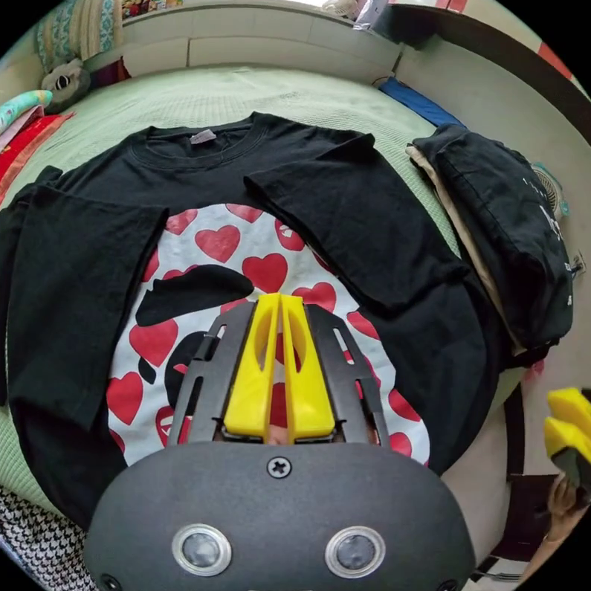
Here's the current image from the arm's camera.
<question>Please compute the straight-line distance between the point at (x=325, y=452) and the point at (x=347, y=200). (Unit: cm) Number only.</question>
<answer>24</answer>
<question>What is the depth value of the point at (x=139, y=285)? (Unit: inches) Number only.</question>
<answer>6</answer>
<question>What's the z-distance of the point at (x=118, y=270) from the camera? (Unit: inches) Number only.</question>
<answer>5</answer>
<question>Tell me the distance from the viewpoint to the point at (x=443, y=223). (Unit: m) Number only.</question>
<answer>0.25</answer>
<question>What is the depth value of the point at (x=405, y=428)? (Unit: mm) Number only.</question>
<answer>130</answer>
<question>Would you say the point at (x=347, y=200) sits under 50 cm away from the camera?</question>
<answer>Yes.</answer>
